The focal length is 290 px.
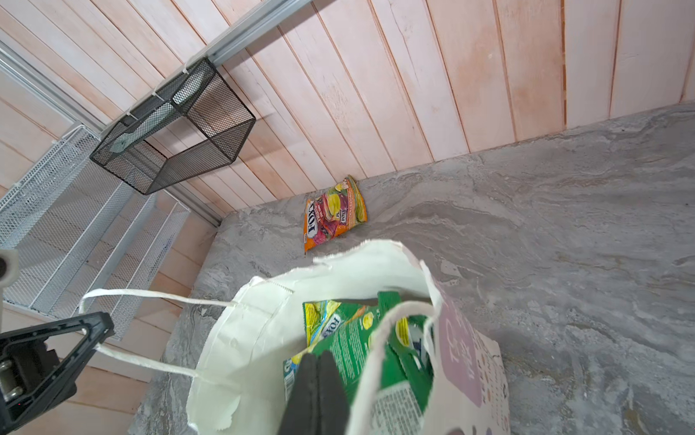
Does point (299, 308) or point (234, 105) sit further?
point (234, 105)

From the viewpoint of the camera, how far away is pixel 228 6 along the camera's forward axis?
1.385ft

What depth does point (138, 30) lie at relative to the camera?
1.540 feet

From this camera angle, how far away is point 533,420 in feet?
1.114

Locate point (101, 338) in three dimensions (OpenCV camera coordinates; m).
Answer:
(-0.207, 0.095, 0.224)

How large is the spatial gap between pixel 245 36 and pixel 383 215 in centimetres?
38.0

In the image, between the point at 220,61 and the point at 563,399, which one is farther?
the point at 220,61

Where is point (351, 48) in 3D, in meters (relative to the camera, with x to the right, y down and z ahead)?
(0.004, -0.252, 0.447)

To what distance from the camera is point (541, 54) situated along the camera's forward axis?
0.418 m

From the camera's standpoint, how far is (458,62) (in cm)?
44.3

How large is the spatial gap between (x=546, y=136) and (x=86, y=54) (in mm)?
880

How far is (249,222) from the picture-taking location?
0.811 meters

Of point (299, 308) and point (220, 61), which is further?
point (220, 61)

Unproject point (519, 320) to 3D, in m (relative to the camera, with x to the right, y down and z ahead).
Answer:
(0.210, 0.118, 0.391)

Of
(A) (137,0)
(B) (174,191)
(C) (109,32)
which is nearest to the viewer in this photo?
(A) (137,0)

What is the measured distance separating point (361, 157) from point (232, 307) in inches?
16.39

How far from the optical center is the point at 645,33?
1.266ft

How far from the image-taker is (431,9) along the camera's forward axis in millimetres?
394

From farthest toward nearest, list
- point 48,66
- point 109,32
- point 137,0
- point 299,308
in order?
point 48,66 → point 109,32 → point 137,0 → point 299,308

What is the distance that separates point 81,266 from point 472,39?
87.0 centimetres

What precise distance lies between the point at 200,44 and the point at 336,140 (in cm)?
30.3

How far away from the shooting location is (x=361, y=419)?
67mm

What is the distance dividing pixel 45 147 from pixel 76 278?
0.293 m
